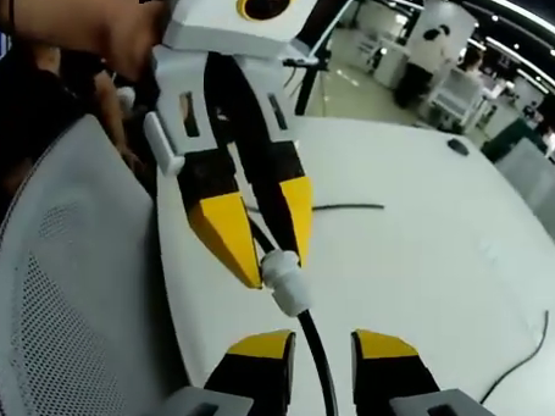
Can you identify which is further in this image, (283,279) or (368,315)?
(368,315)

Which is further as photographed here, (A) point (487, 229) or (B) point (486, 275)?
(A) point (487, 229)

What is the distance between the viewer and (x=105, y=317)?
19.8 cm

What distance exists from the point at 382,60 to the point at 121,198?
4.252 m

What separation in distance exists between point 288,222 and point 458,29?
5968mm

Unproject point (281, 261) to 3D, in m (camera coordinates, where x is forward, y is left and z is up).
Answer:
(0.122, -0.001, -0.026)

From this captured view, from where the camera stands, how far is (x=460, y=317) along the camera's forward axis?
1.025 ft

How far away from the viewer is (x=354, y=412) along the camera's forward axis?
0.210m

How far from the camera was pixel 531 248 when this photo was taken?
1.610 feet

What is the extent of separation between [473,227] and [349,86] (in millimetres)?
3218

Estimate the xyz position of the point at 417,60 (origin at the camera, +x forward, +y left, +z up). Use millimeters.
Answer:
(2580, -1747, 1938)

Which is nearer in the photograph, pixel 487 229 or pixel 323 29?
pixel 323 29

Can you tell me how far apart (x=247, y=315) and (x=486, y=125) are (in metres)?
5.969

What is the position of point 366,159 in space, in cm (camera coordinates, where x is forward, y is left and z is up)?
(55.2, -19.9, 11.1)

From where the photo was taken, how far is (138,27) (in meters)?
0.110

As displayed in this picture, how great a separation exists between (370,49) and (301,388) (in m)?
4.726

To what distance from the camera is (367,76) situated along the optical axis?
12.290 ft

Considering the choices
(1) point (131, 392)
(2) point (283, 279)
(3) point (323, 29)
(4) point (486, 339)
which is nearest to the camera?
(2) point (283, 279)

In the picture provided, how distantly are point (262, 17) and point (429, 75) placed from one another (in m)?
3.566

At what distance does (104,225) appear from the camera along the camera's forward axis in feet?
0.809

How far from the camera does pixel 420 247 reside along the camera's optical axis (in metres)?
0.401

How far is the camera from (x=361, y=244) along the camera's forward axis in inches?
14.95

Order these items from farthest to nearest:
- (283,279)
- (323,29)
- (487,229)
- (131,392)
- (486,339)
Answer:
(487,229), (323,29), (486,339), (131,392), (283,279)
